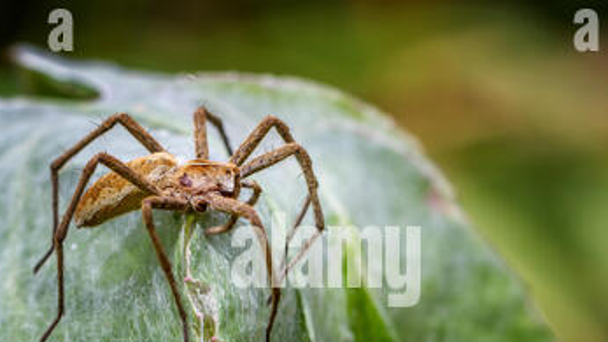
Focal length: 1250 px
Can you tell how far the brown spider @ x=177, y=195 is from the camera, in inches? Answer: 6.2
